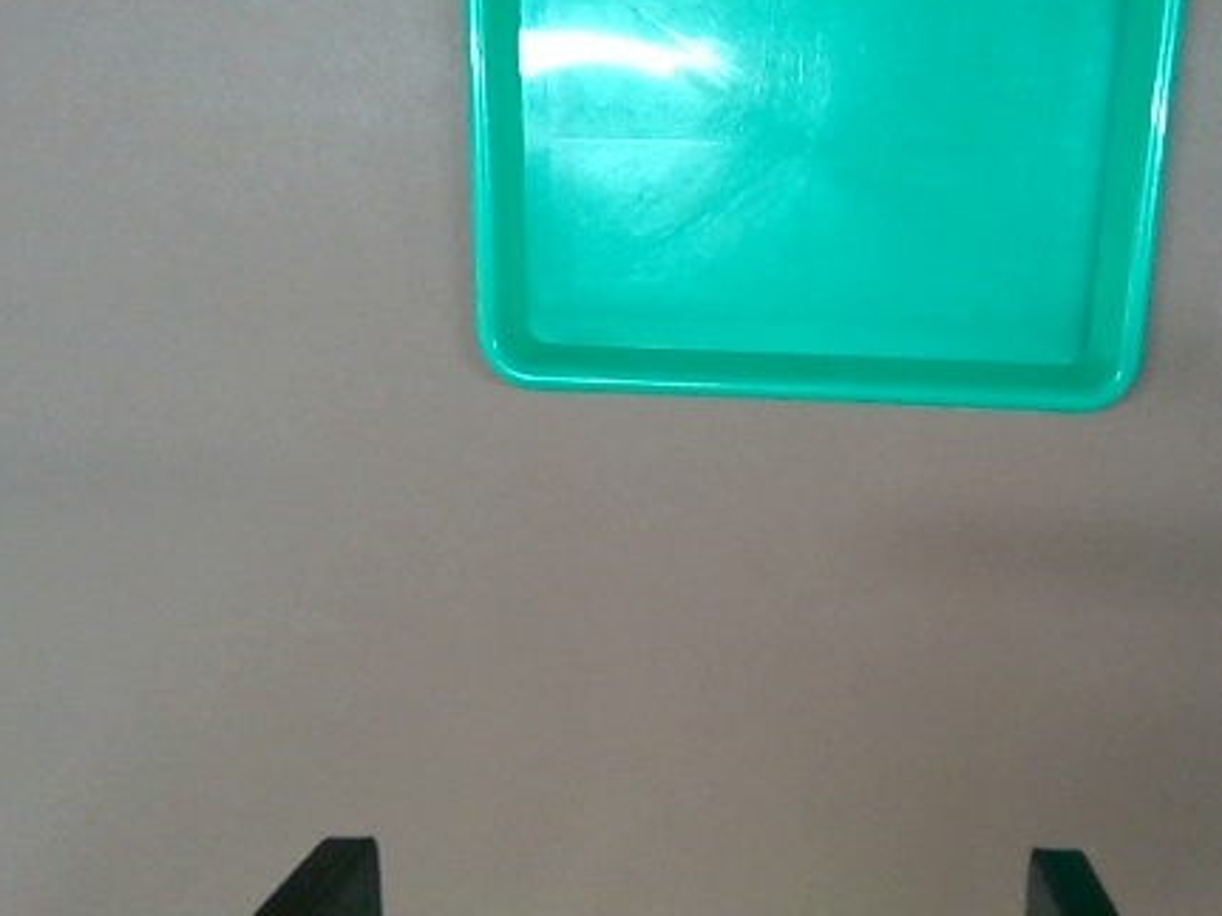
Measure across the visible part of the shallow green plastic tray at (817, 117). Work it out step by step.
Real span: about 33.4 cm
Opposite edges: (471, 125), (1163, 135)
Span in the image = sqrt((1163 - 471)^2 + (135 - 125)^2) = 692 px
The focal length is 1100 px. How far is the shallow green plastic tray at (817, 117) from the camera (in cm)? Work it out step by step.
Depth = focal length * real span / span in the image = 1100 * 33.4 / 692 = 53.1 cm
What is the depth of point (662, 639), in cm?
63.2
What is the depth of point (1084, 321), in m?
0.57
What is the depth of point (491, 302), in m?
0.56
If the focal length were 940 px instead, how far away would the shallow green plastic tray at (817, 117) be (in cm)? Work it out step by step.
Depth = focal length * real span / span in the image = 940 * 33.4 / 692 = 45.4 cm
